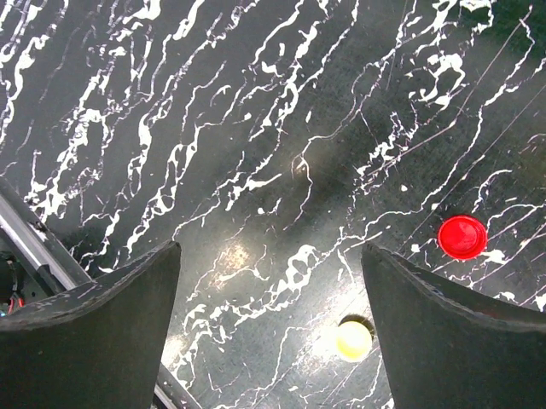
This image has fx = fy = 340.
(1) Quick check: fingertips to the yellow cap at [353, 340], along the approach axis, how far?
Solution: 1.2 cm
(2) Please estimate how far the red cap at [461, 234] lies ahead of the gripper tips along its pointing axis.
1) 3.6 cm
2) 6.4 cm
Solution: 2
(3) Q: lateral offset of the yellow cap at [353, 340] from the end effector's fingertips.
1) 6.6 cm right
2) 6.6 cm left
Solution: 1
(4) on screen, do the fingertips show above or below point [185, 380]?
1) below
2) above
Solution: 2
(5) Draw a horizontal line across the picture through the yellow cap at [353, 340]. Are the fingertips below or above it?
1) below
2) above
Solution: 2
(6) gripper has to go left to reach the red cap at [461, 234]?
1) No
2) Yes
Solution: 1
